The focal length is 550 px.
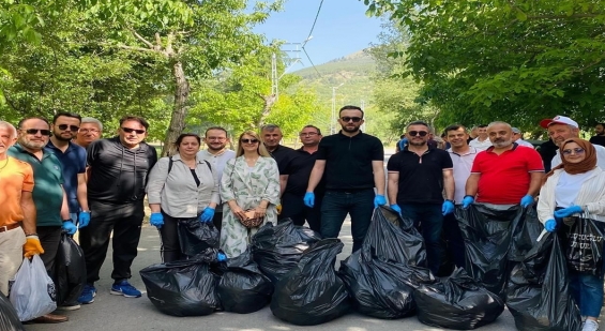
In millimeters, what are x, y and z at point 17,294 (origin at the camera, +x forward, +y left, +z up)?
(3607, 1847, -834)

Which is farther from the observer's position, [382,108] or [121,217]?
[382,108]

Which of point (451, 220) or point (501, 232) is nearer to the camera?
point (501, 232)

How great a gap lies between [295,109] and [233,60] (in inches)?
603

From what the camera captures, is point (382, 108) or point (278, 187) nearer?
point (278, 187)

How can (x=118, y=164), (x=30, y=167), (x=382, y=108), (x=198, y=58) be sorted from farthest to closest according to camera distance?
(x=382, y=108), (x=198, y=58), (x=118, y=164), (x=30, y=167)

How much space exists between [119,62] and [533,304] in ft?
32.1

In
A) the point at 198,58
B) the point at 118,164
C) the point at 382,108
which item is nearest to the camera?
the point at 118,164

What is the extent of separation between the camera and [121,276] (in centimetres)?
494

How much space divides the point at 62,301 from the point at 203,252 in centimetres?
112

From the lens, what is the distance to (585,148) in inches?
145

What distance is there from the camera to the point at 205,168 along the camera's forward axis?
16.4ft

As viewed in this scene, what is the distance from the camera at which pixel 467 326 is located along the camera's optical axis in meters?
3.80

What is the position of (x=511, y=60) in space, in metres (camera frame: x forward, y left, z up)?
(7.28, -2.79, 1.40)

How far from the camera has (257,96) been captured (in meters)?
25.5

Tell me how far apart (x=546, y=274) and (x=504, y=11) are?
304 cm

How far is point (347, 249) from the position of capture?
688 centimetres

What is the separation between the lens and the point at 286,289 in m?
3.95

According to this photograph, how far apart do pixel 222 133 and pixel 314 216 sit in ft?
3.99

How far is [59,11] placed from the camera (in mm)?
6124

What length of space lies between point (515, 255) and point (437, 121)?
6609 mm

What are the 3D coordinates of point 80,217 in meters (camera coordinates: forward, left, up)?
(4.50, 1.80, -0.43)

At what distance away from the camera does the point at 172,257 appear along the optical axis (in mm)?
4854
